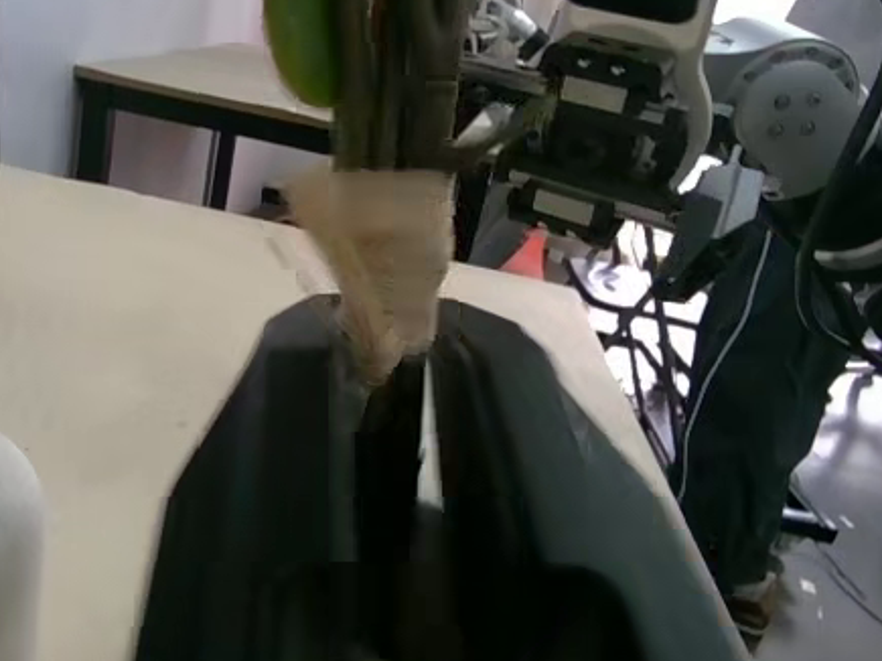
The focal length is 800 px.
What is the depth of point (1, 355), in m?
0.436
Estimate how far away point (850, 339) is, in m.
0.358
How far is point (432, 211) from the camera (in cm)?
8.2
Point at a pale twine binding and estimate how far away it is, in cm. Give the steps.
Pixel: (380, 230)
Edge pixels: (335, 280), (450, 230)
Apparent size = √((450 - 335)² + (280 - 230)²) = 125 px
Physical size ≈ 1.3 cm
Distance from the camera = focal length × physical size / apparent size = 800 × 1.3 / 125 = 8.3 cm
